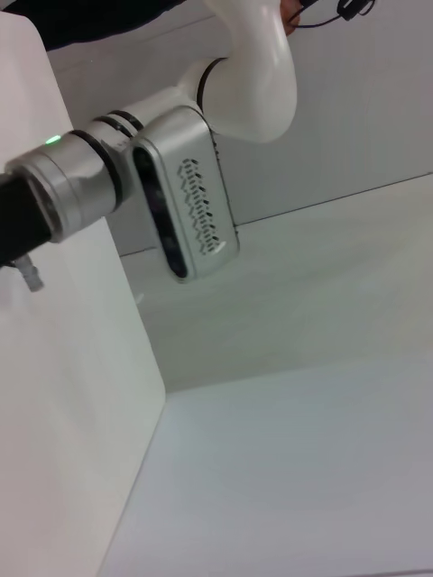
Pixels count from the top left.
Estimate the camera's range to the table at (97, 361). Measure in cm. From the viewpoint of this photo, the table at (97, 361) is 69.2 cm away.
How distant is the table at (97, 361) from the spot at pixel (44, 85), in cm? The distance of the spot at pixel (44, 85) from the table at (97, 361) is about 36.2 cm.
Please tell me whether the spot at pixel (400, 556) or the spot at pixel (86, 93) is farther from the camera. When the spot at pixel (400, 556) and the spot at pixel (86, 93) are compared by camera distance, the farther is the spot at pixel (86, 93).
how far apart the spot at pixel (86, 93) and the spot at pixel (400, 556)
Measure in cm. Between the spot at pixel (86, 93) and the spot at pixel (400, 556), the distance is 183.3 cm.
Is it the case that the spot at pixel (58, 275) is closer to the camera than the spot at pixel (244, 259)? yes
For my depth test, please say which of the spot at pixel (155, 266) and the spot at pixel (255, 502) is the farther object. Measured from the camera, the farther of the spot at pixel (155, 266) and the spot at pixel (255, 502) is the spot at pixel (155, 266).
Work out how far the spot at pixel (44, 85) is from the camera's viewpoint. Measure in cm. In this image, the depth of the spot at pixel (44, 85) is roughly 71.2 cm.
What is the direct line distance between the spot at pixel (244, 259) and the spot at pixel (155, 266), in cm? The distance of the spot at pixel (244, 259) from the spot at pixel (155, 266) is about 36.8 cm.
